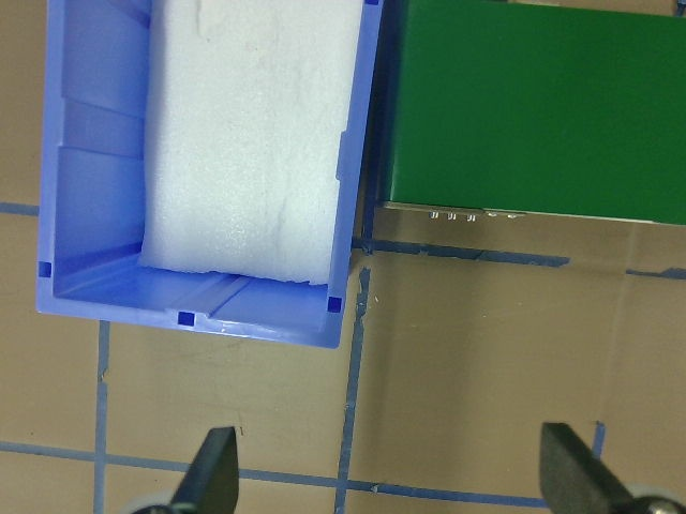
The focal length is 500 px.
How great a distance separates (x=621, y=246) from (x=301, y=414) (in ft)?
1.09

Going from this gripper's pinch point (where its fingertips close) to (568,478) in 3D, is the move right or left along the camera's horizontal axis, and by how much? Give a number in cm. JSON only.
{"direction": "right", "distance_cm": 4.4}

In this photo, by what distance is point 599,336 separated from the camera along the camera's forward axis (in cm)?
46.0

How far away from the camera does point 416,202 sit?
14.63 inches

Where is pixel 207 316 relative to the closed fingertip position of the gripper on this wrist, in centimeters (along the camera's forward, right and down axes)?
(16.2, -10.2, -2.0)

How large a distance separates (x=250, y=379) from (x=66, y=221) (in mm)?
221

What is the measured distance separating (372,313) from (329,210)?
0.11m

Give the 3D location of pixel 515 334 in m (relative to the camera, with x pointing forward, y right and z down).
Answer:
(0.461, 0.157, 0.070)

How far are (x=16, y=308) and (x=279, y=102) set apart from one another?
0.32 m

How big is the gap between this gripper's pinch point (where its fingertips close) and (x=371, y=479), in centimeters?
36.1

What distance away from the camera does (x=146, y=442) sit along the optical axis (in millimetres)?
484

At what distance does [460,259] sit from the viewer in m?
0.45

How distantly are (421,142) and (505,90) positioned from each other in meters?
0.07

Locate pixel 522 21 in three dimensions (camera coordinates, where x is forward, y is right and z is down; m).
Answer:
(0.354, 0.126, -0.169)

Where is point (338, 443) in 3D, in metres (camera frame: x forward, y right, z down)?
(0.480, -0.007, 0.179)

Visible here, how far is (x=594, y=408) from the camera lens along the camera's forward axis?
470 mm

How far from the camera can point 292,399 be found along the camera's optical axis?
0.47 meters

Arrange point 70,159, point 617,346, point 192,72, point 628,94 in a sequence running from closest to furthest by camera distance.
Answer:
point 70,159 < point 628,94 < point 192,72 < point 617,346

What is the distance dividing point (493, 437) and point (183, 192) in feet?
1.19

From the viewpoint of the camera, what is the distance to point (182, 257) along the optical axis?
42.3 centimetres

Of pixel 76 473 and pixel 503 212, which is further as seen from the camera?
pixel 76 473

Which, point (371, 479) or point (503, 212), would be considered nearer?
point (503, 212)

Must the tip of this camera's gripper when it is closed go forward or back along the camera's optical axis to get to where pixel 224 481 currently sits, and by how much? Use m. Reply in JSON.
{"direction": "back", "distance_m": 0.029}

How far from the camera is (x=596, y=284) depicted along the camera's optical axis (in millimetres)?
453

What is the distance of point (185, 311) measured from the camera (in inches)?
12.73

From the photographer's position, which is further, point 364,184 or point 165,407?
point 165,407

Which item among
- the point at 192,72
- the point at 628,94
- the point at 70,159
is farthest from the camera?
the point at 192,72
